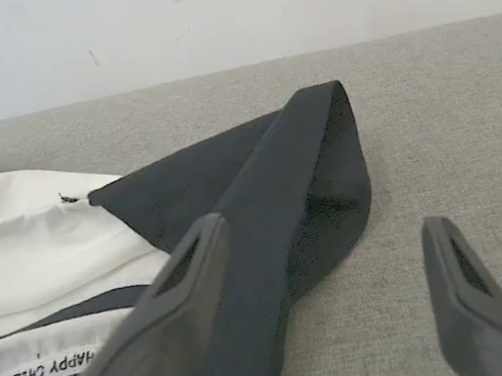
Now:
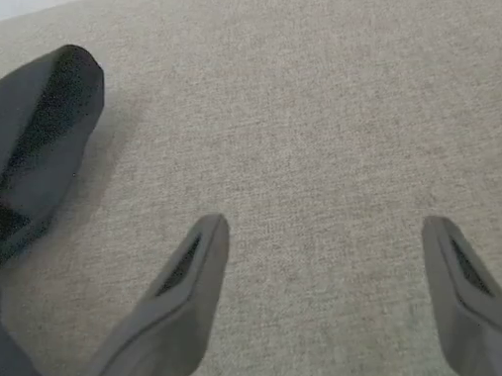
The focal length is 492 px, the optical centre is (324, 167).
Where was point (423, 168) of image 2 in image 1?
[378, 258]
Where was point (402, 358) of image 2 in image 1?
out of view
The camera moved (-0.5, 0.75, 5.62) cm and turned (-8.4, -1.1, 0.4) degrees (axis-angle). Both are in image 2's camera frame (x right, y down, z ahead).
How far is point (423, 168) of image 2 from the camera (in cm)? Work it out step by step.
In image 1: (378, 258)
Lens distortion: small
Corrected for the turn = (378, 258) rotated by (8.4, 1.1, -0.4) degrees = (387, 185)
Shift in x = 387 - 423 = -36 px
Pixels from centre = 387 - 324 = 63 px
Depth = (focal length * move right - pixels from centre * move ahead) / shift = (492 * (-0.5) - 63 * 5.62) / (-36) = (-246 - 354.06) / (-36) = -600.06 / (-36) = 16.7 cm
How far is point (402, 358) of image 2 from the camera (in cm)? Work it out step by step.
In image 1: out of view, so can't triangulate
Depth by eye ≈ 12.7 cm
